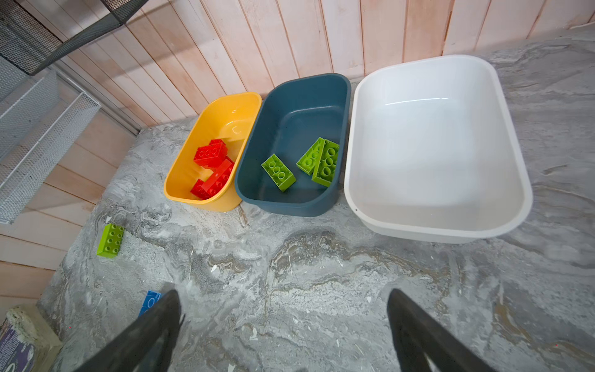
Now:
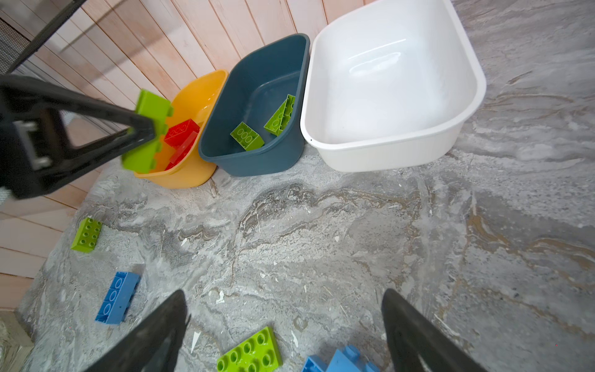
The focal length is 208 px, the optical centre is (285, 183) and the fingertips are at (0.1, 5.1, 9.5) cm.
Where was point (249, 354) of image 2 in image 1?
out of view
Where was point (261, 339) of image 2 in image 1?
out of view
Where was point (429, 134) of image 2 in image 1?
[467, 236]
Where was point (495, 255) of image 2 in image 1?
[517, 348]
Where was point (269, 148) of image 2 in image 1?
[310, 205]
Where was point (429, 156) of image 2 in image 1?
[463, 241]
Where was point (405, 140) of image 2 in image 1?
[442, 235]
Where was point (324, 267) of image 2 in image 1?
[357, 326]
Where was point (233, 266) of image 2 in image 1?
[266, 305]
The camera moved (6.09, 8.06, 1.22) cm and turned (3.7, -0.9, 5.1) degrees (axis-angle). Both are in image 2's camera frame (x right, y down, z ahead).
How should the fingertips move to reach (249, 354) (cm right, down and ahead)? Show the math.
Same point in image 1: out of view, so can't triangulate
Estimated depth ≈ 20.4 cm
Right of the camera ≈ -3.5 cm
Down from the camera ≈ 15.7 cm
From the fingertips = (right, down, depth) - fingertips = (-3.5, 15.7, 20.4) - (0.1, 5.1, 9.5) = (-3.6, 10.6, 10.9) cm
Would closing now pinch that exact spot? no
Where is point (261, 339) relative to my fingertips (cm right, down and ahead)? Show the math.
Same point in image 1: out of view, so can't triangulate
Estimated depth ≈ 20.5 cm
Right of the camera ≈ -2.4 cm
Down from the camera ≈ 14.3 cm
From the fingertips = (right, down, depth) - fingertips = (-2.4, 14.3, 20.5) - (0.1, 5.1, 9.5) = (-2.5, 9.2, 11.0) cm
Would closing now pinch that exact spot? no
